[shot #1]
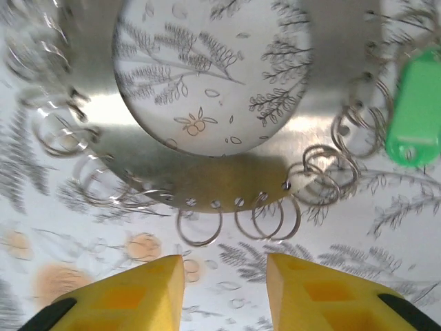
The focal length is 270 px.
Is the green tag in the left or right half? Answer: right
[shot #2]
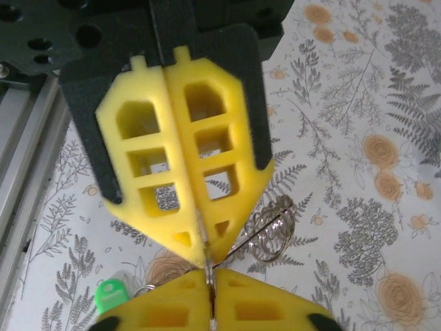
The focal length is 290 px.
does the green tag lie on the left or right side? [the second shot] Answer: left
